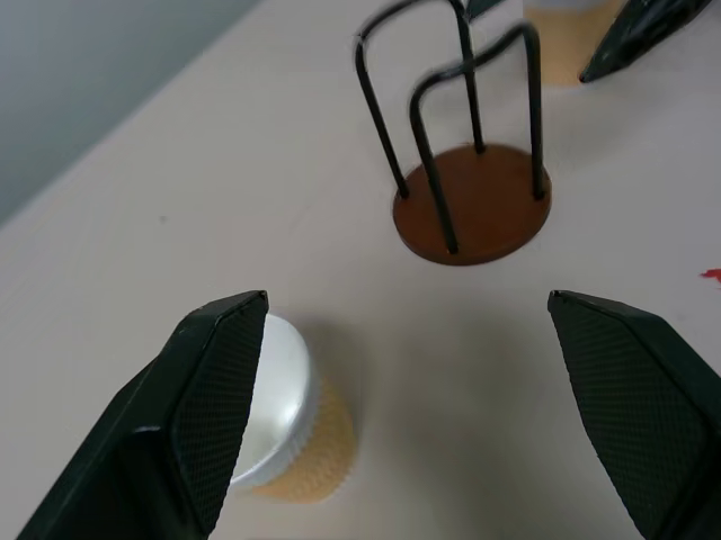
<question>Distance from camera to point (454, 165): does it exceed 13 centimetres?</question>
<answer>yes</answer>
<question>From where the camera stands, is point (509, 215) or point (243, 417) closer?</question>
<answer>Point (243, 417).</answer>
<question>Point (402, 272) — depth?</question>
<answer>Close to 28.3 centimetres.</answer>
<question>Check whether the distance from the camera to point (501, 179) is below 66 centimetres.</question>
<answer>yes</answer>
